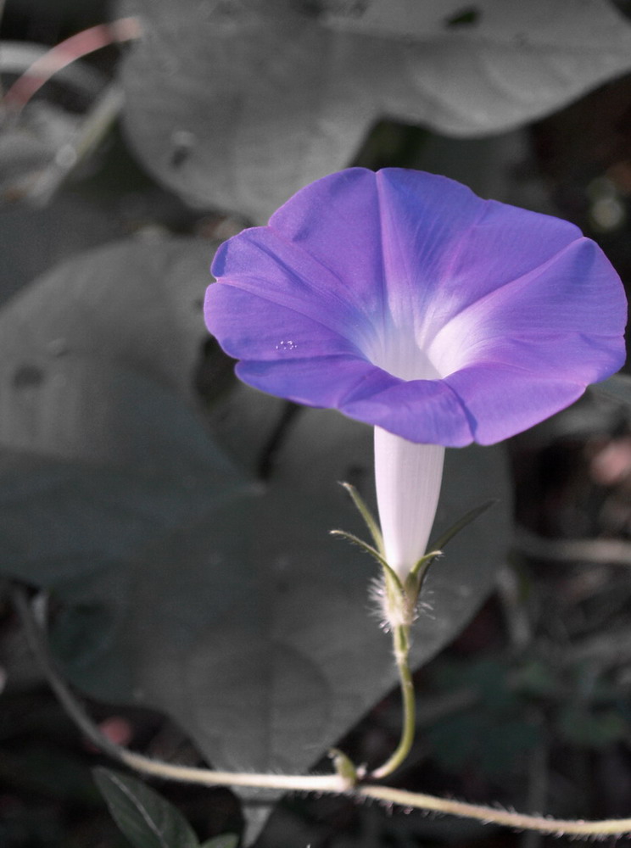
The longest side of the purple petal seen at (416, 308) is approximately 2.0 inches.
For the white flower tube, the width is 0.3 inches.
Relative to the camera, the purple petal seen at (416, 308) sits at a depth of 7.1 inches.
